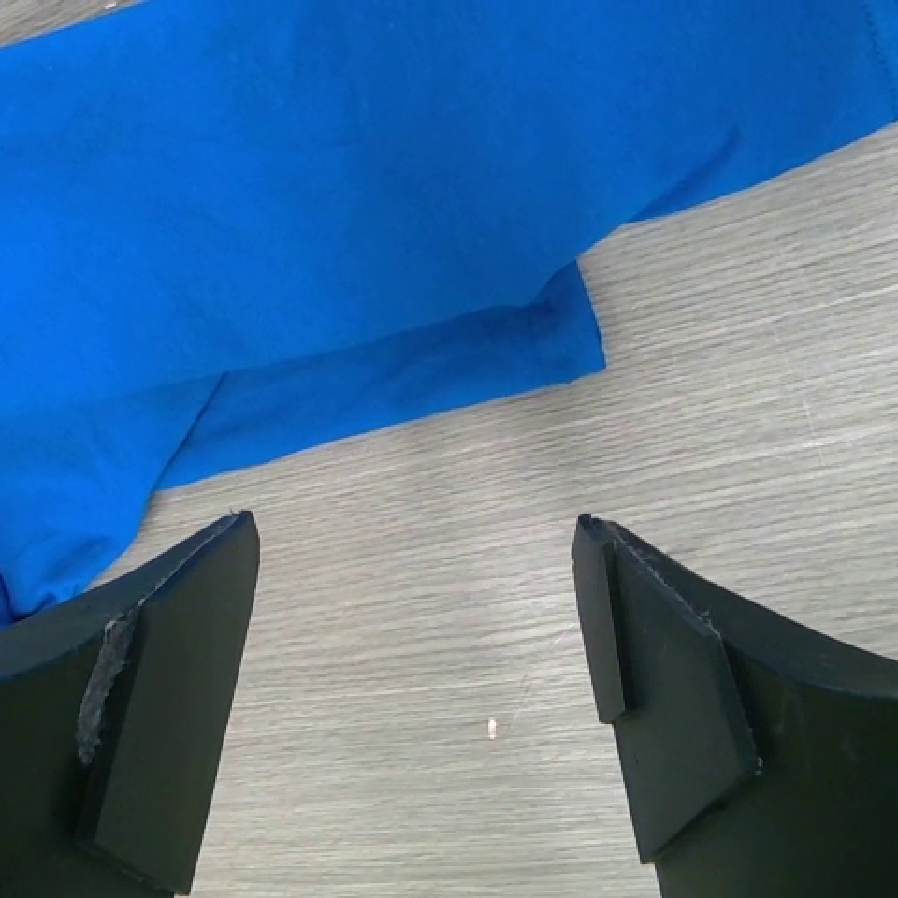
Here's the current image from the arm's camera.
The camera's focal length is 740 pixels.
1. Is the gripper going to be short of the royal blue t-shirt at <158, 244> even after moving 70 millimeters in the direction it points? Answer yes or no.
yes
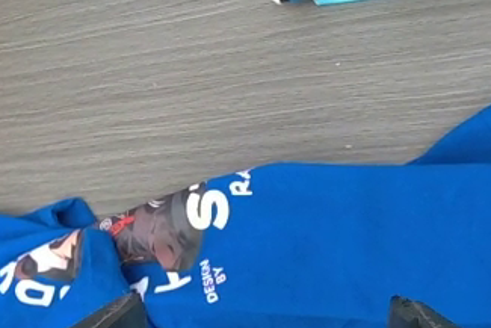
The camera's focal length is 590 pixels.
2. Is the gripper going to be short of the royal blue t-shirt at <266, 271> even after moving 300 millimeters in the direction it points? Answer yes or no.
no
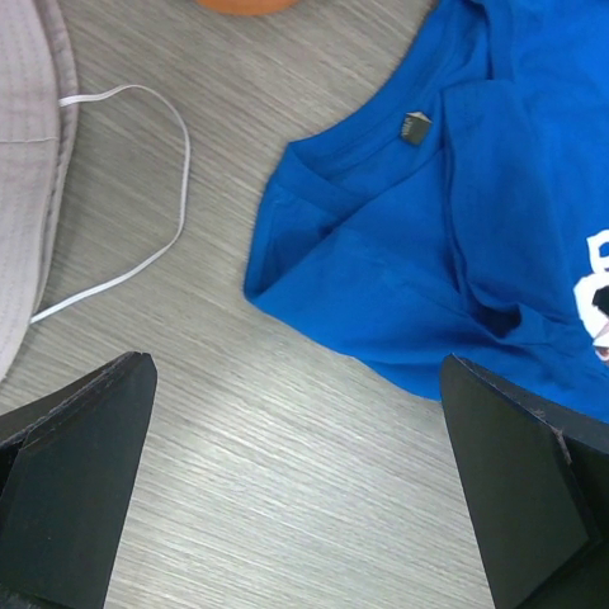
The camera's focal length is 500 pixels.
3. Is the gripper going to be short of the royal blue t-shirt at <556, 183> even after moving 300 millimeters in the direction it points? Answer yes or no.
no
